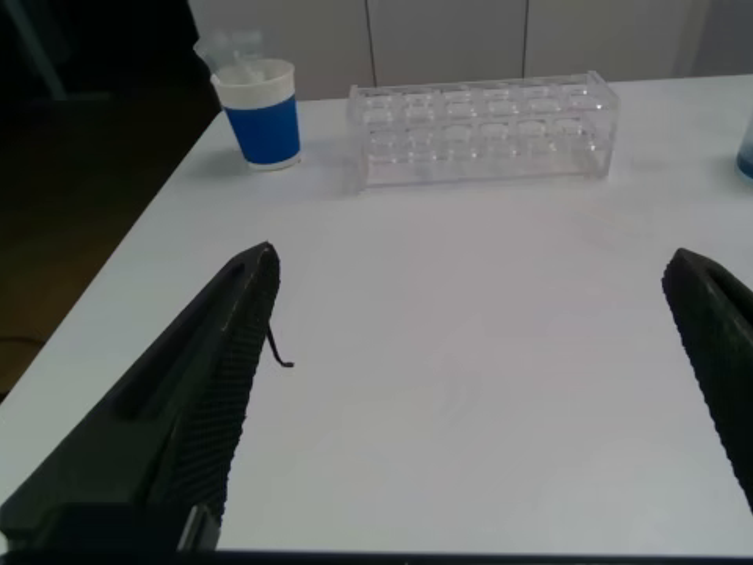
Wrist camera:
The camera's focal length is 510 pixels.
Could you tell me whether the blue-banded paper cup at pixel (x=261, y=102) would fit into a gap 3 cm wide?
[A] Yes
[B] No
B
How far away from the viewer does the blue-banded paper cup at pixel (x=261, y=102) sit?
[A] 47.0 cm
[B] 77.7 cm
A
